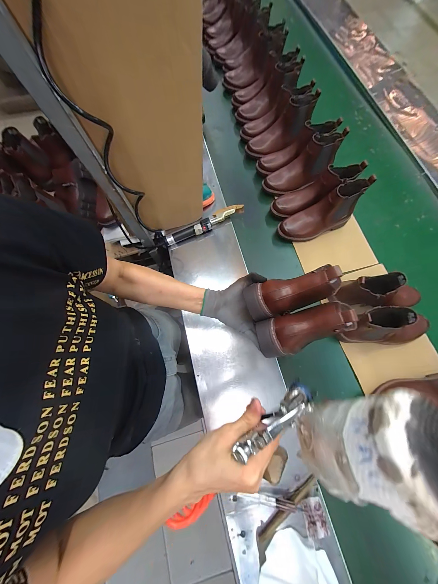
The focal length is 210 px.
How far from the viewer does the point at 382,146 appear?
83.4 cm

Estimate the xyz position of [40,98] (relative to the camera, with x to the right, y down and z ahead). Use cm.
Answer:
(-24.4, -26.9, 28.6)

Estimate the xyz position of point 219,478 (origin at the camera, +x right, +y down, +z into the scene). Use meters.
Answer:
(0.002, 0.198, 0.226)

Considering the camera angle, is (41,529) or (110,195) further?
(110,195)

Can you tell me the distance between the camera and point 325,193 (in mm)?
625

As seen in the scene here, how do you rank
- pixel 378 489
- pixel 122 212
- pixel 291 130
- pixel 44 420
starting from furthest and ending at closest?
1. pixel 291 130
2. pixel 122 212
3. pixel 44 420
4. pixel 378 489

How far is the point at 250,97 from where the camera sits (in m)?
0.891

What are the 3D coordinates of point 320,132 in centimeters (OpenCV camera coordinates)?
(34.1, -53.8, 66.4)

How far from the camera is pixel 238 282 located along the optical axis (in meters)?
0.418

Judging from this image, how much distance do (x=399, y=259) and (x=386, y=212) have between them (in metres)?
0.184

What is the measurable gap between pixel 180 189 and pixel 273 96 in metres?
0.617

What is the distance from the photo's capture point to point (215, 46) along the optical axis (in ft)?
3.361

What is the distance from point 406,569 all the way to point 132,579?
1.312 meters

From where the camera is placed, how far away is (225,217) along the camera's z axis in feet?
2.271

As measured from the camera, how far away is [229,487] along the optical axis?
0.224m

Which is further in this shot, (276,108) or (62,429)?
(276,108)

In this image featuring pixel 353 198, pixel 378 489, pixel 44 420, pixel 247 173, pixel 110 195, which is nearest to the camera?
pixel 378 489

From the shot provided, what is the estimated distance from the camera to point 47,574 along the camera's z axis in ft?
0.795

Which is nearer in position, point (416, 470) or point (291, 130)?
point (416, 470)

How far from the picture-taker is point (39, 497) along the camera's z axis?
0.603 ft

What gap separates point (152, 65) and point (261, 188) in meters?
0.532

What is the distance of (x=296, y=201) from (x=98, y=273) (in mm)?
653

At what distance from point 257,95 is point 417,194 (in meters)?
0.764
